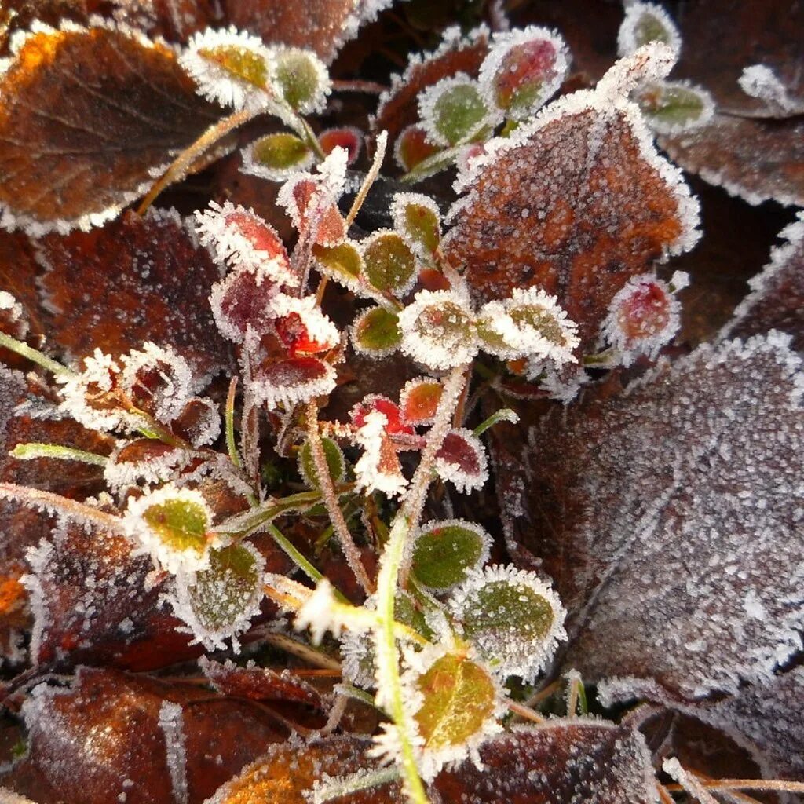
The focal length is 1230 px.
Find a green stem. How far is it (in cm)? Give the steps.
Position in the image: (56, 454)
Edges: (12, 448), (107, 459)
Size in pixels = √((107 - 12)² + (459 - 448)²) = 96 px
True size ≈ 1.4 cm
Distance = focal length · true size / size in pixels = 1230 · 1.4 / 96 = 17.9 cm
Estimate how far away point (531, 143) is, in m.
0.172
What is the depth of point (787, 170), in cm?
19.5
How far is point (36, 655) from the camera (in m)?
0.184
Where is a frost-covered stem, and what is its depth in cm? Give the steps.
Position in the image: (333, 501)
Edges: (307, 403), (368, 594)
Size in pixels = √((368 - 307)² + (594 - 403)²) = 201 px
True size ≈ 2.9 cm
Distance = focal length · true size / size in pixels = 1230 · 2.9 / 201 = 17.7 cm
